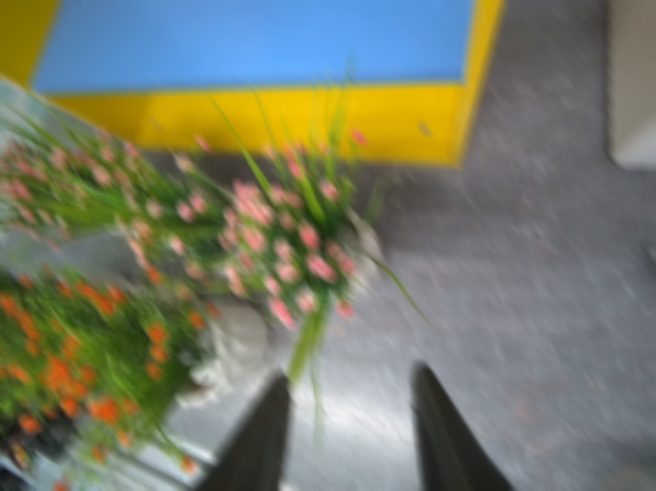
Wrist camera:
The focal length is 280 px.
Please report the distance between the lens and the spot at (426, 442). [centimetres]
8.2 cm
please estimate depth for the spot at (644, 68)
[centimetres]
20.4 cm
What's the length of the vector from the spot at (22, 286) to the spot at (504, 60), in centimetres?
56.1 cm
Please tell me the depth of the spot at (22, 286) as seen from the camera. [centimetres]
29.2 cm
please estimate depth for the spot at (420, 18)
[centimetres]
19.2 cm
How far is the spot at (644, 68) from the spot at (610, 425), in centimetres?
28.1 cm
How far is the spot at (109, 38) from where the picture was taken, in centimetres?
31.7 cm
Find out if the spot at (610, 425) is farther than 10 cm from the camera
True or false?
true
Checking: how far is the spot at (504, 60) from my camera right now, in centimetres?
30.5 cm
